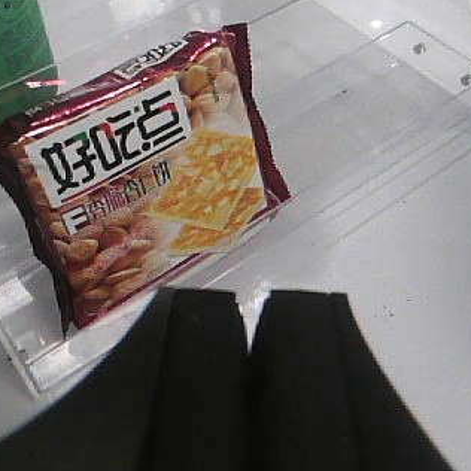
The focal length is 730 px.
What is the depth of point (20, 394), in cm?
37.9
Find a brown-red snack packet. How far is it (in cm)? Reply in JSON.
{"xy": [137, 173], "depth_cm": 35.9}
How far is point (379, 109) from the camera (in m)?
0.518
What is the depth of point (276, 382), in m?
0.089
